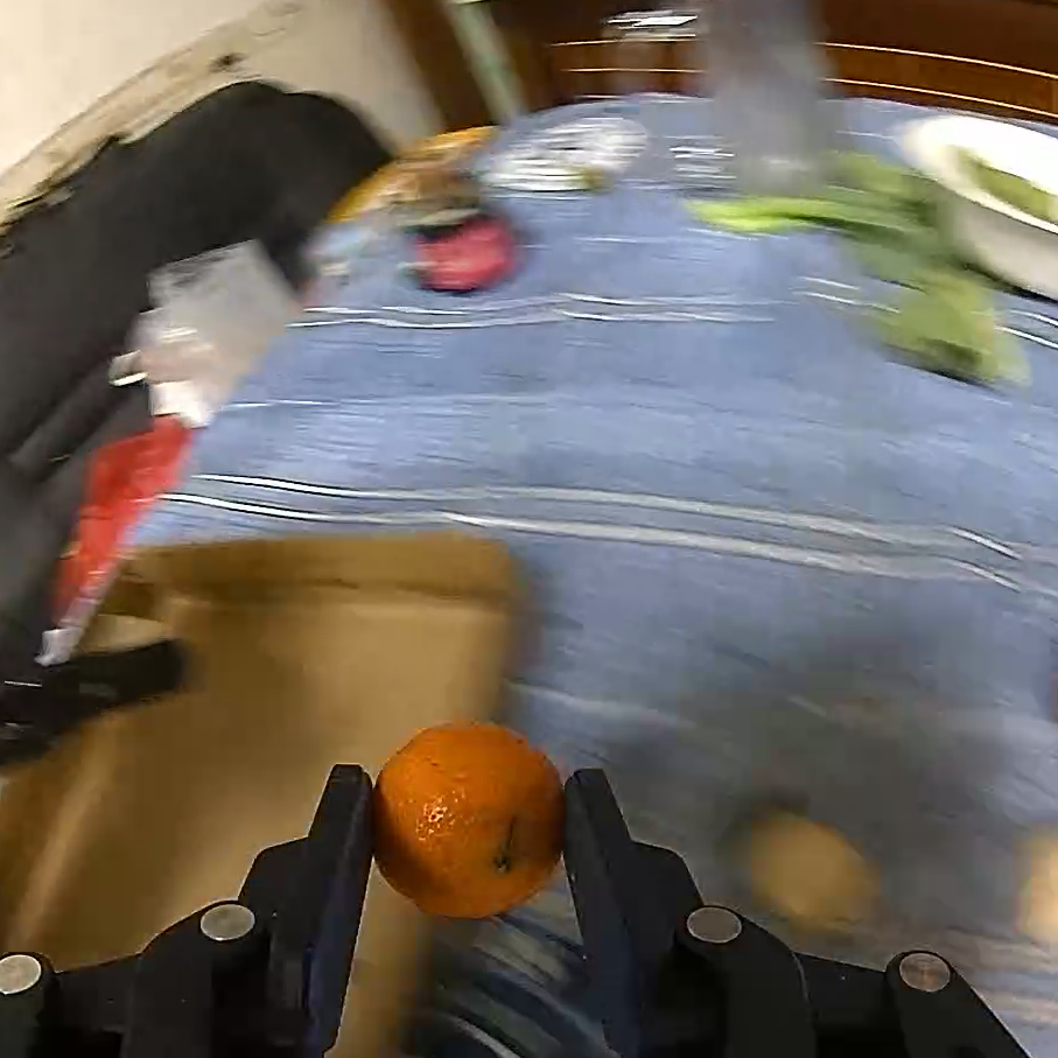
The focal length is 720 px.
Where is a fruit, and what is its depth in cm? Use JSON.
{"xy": [468, 803], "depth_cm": 11.1}
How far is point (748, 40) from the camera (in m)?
0.262
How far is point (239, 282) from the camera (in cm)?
75.4
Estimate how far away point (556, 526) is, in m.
0.279
